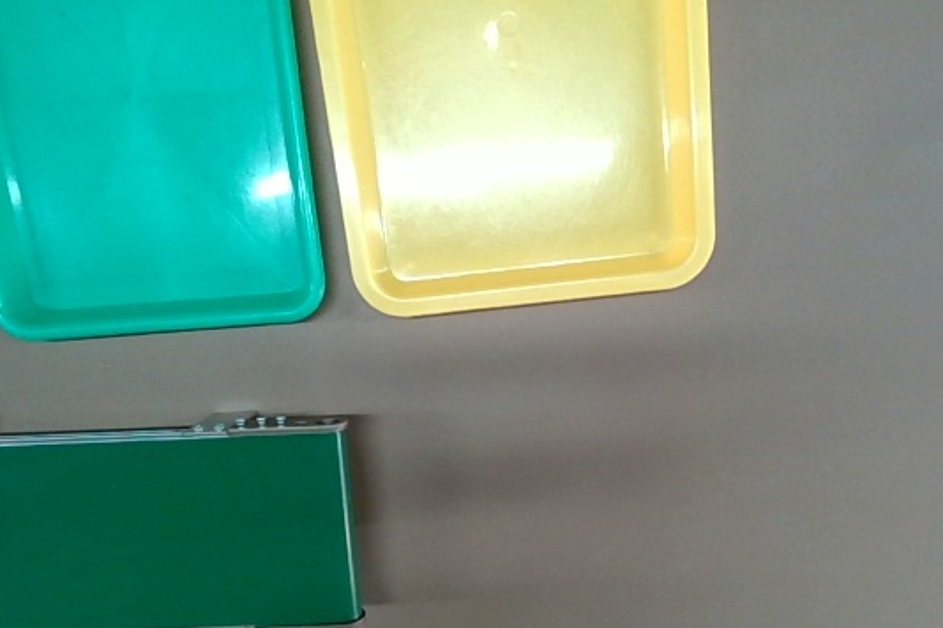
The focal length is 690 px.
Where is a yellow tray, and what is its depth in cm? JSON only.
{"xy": [514, 145], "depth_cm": 50.0}
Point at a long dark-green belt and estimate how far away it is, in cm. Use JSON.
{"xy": [126, 531], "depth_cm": 49.3}
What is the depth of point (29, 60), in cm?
48.7
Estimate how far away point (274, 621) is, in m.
0.51
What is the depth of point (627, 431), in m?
0.55
